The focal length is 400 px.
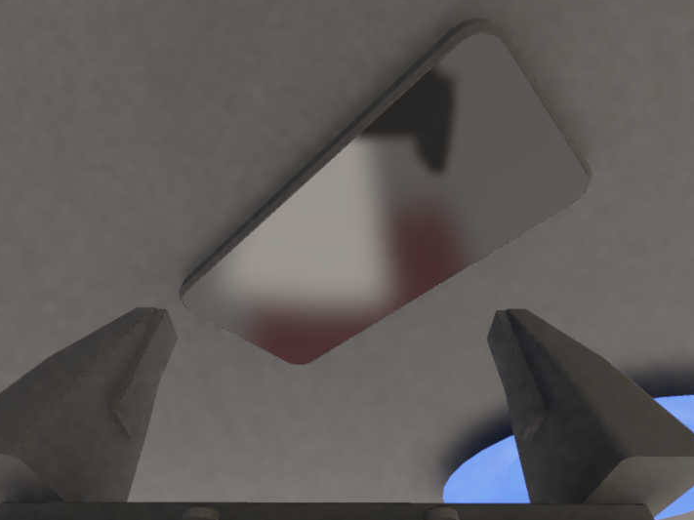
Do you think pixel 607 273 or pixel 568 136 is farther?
pixel 607 273

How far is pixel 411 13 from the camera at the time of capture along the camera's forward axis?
10.2cm

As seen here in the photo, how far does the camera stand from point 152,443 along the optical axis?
257mm

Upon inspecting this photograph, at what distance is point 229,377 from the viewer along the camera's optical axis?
209 millimetres

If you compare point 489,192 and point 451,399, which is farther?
point 451,399

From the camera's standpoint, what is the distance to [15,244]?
14.8 cm

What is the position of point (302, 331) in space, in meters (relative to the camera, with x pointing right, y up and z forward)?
(-0.019, -0.031, 0.172)

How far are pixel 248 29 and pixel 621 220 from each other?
5.52 inches

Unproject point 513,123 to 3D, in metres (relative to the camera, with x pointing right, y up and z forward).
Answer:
(0.047, 0.039, 0.113)

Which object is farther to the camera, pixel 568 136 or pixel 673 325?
pixel 673 325

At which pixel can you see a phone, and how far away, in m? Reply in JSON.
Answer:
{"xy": [396, 201], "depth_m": 0.129}

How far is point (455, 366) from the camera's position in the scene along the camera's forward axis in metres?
0.21

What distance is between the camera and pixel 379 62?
0.11 meters

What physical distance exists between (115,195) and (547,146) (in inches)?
5.47

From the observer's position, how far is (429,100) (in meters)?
0.11

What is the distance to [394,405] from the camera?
0.23 m

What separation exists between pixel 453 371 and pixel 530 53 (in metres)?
0.15

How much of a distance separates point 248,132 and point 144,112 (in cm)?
3.0
